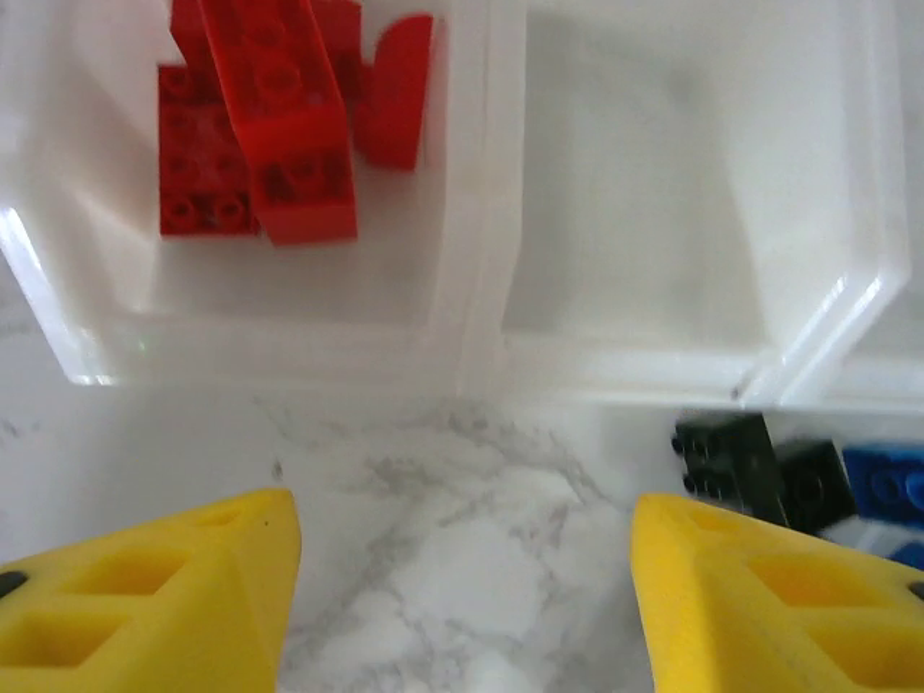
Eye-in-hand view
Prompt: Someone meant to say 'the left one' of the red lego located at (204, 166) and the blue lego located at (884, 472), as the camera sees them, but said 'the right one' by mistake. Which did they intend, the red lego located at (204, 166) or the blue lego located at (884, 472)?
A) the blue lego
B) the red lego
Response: B)

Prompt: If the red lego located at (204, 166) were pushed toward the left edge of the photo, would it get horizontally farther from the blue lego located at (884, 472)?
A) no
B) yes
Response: B)

